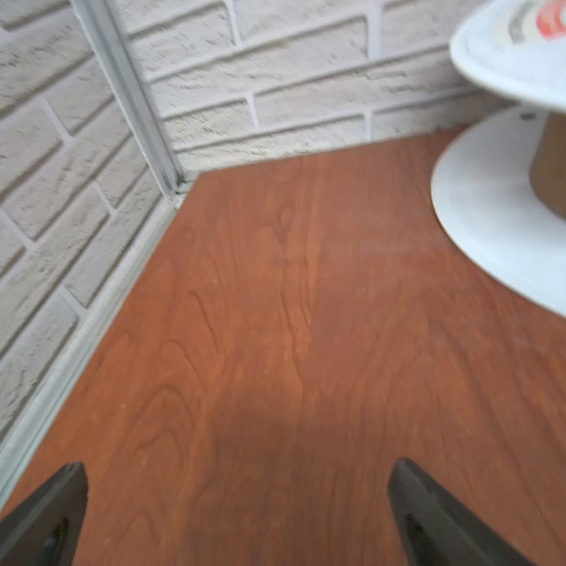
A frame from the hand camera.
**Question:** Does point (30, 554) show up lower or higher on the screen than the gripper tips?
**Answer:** Lower

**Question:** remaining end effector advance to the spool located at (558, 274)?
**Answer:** Approx. 11.7 centimetres

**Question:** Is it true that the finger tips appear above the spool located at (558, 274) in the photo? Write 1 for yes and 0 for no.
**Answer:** 0

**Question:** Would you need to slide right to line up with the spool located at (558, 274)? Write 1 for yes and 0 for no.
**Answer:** 1

